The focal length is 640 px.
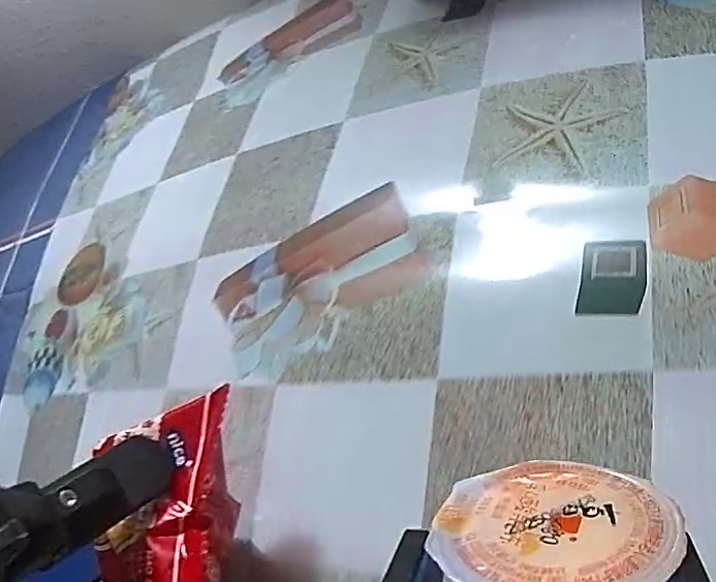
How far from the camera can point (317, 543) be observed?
0.19 metres

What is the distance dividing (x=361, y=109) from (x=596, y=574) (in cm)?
23.6

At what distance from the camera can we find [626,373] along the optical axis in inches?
6.41

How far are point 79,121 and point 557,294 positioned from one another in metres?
0.46

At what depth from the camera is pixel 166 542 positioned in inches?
6.42

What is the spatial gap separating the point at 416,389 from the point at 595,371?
57 millimetres

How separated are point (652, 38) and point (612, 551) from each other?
0.658ft

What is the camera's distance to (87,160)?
0.44m

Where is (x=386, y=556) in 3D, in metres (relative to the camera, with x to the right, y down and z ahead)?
(0.006, 0.078, 0.179)

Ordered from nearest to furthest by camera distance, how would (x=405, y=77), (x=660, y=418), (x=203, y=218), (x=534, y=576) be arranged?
(x=534, y=576)
(x=660, y=418)
(x=405, y=77)
(x=203, y=218)

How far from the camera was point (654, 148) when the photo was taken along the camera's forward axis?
0.19 metres

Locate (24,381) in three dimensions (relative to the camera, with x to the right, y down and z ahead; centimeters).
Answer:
(-21.4, 4.7, 35.8)

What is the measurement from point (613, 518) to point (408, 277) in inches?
5.11

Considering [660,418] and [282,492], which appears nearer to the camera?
[660,418]

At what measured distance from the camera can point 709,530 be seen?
131 mm

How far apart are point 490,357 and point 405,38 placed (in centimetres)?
17.9

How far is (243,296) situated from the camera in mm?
265

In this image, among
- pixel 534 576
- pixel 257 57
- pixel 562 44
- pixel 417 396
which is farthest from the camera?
pixel 257 57

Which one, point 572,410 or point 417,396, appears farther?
point 417,396

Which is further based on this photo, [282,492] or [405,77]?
[405,77]

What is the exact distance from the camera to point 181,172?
347 mm

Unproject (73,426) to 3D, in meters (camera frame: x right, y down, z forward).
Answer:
(-0.152, 0.062, 0.303)

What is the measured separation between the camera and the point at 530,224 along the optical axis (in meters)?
0.20
